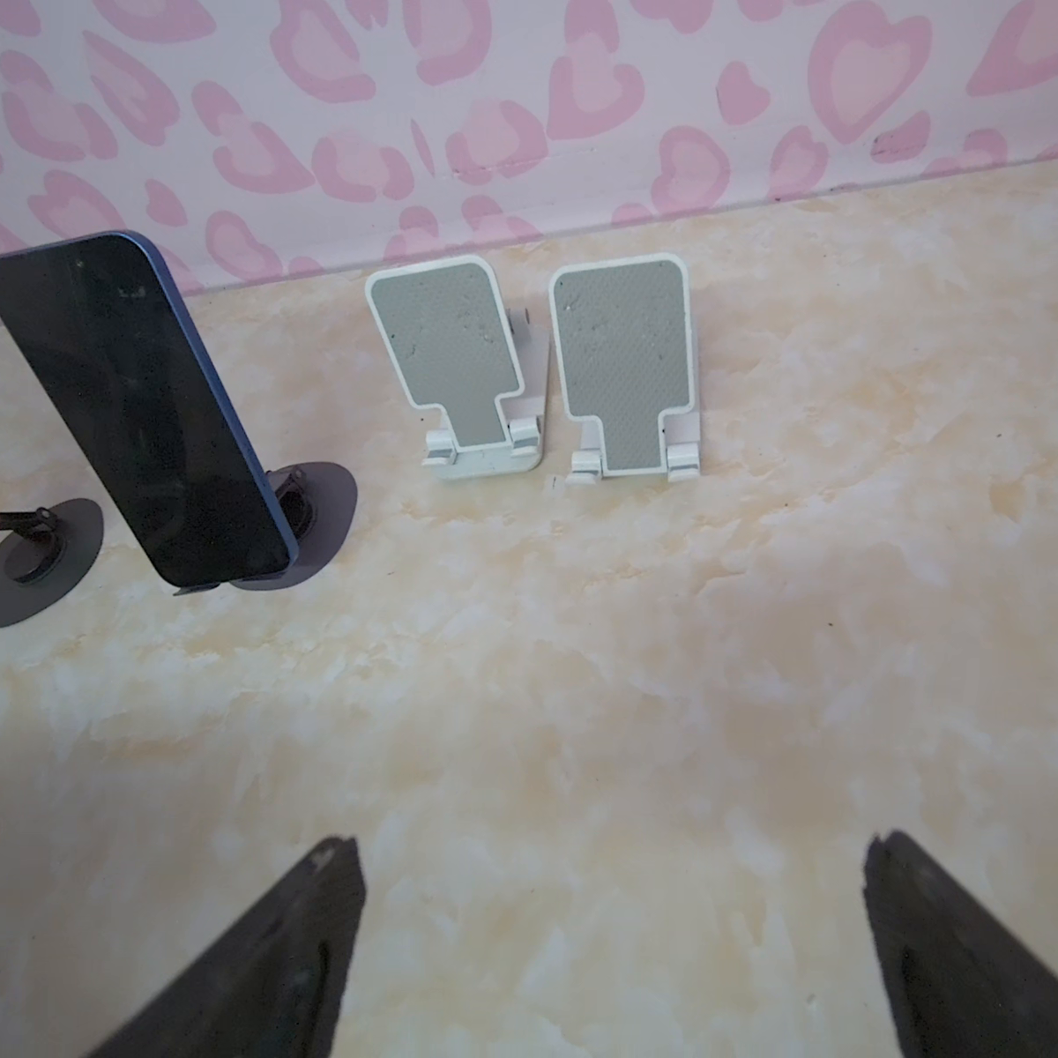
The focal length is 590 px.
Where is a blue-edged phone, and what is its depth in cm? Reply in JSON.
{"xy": [86, 299], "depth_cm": 23.4}
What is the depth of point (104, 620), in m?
0.341
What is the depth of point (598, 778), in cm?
24.8
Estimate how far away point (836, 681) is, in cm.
25.0
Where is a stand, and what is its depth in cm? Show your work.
Pixel: (40, 563)
Opposite edges: (29, 512), (46, 608)
Apparent size = sqrt((46 - 29)**2 + (608 - 512)**2) = 97 px
Physical size ~ 6.3 cm
Depth = focal length * physical size / apparent size = 590 * 6.3 / 97 = 38.3 cm
